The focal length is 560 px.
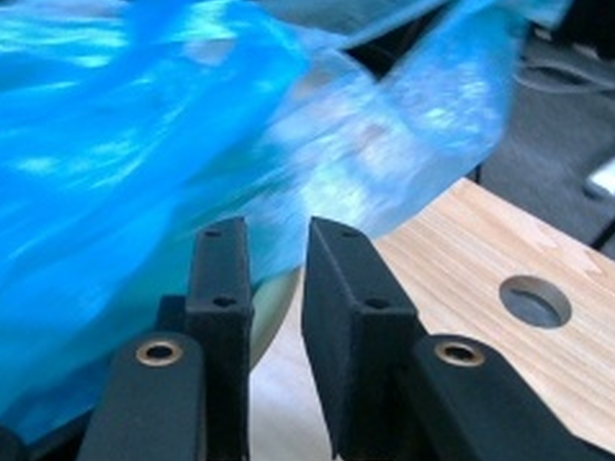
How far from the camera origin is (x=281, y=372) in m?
0.366

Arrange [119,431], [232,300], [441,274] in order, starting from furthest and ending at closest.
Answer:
[441,274] → [232,300] → [119,431]

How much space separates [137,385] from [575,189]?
165.9cm

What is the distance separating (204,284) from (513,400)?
42 mm

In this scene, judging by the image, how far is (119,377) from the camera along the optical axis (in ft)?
0.202

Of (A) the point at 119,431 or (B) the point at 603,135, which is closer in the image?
(A) the point at 119,431

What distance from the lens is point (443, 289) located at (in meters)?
0.435

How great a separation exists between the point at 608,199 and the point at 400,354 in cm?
164.5

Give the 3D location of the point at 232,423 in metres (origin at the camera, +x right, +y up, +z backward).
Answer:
(-0.010, -0.026, -0.075)

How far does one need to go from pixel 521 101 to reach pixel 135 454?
1.977 meters

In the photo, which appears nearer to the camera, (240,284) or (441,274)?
(240,284)

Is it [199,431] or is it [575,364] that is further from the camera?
[575,364]

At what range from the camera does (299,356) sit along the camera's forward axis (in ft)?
1.236

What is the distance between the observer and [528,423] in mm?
61

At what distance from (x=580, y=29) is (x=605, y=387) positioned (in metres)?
1.999

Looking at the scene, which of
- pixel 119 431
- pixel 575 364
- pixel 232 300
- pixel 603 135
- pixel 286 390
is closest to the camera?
pixel 119 431

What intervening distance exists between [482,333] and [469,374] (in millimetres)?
359

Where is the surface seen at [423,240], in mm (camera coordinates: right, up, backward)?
(91, -9, -471)

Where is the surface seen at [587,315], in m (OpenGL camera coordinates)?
(0.197, -0.061, -0.432)

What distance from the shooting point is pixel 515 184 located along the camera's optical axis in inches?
61.21

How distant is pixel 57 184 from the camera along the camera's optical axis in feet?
0.493

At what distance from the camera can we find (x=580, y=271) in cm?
46.4

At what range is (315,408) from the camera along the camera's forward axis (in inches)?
13.80
